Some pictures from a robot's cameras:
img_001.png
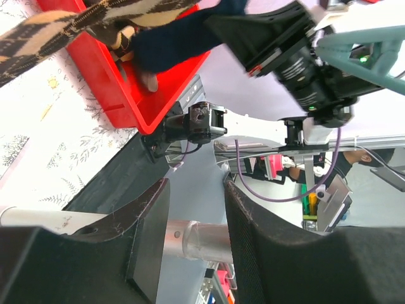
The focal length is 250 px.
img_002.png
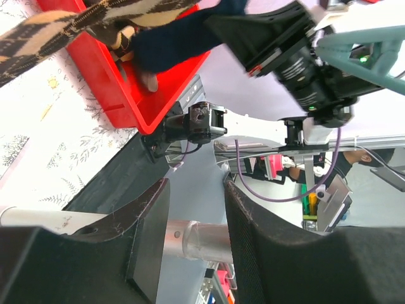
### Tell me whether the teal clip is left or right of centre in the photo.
right

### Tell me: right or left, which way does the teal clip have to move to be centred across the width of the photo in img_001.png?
left

